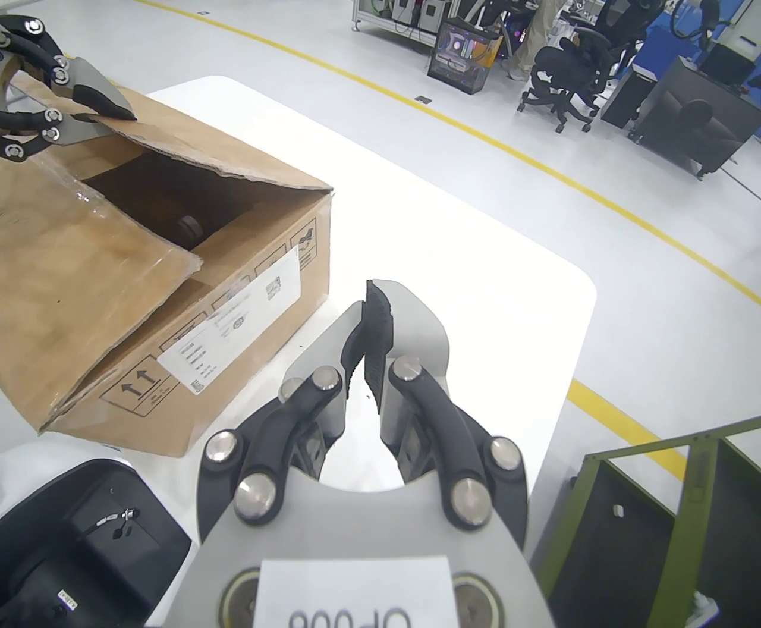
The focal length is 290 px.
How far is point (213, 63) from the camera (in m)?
2.072
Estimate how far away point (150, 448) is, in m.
0.213
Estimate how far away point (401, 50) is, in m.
2.723
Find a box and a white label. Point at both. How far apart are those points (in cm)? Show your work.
Box: at (131, 336), depth ≈ 16.2 cm
White label: at (210, 347), depth ≈ 21.5 cm
Gap across the image ≈ 2.2 cm
Depth gap = 21.5 - 16.2 = 5.3 cm
Straight-line distance = √(gap across the image² + depth gap²) = √(2.2² + 5.3²) = 5.7 cm
